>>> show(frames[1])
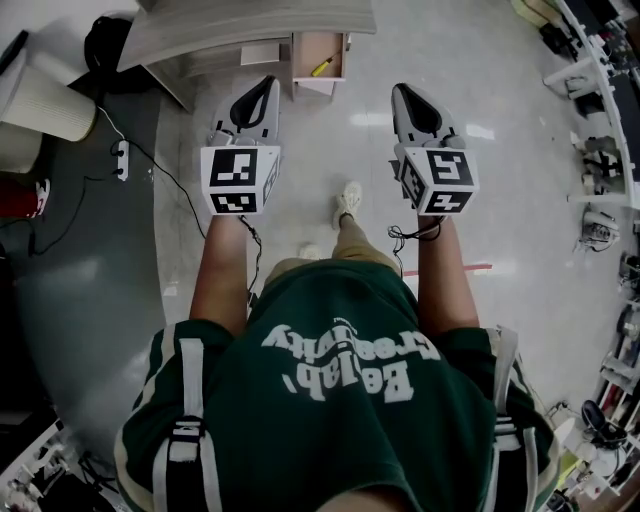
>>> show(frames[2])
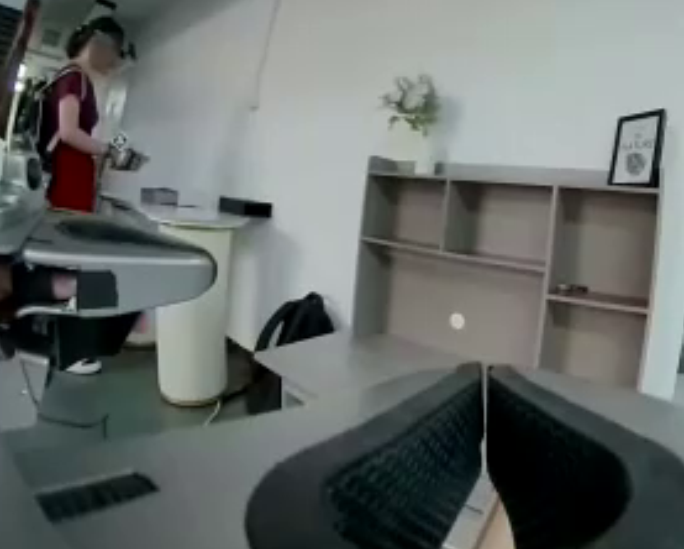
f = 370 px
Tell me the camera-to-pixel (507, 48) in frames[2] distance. 0.96 m
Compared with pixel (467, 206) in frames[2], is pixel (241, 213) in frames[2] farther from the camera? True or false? true
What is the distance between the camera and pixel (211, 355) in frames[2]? 1.70 m
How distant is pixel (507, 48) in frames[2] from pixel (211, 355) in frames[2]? 1.67 m
